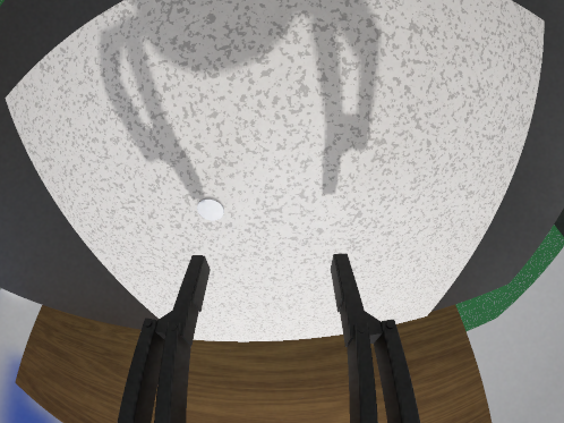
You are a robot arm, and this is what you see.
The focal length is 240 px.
Q: distance between the spot at pixel (125, 91) and the coin at (211, 209)? Use mm. Digits only.
100
distance camera the spot at pixel (315, 183)
Use mm. Digits only.
154
Of the coin at (211, 209) and the spot at pixel (125, 91), which sits deeper in the scene?
coin at (211, 209)
Give the 3D distance separating the spot at pixel (409, 336) and the spot at pixel (441, 227). Use mm. Digits only.
482
i need the depth for the spot at pixel (313, 331)
Use mm. Digits only.
331
Identify the one closer to the camera: the spot at pixel (62, 153) or the spot at pixel (441, 227).
spot at pixel (62, 153)
Depth estimate for the spot at pixel (376, 253), please. Use mm. Digits only.
205
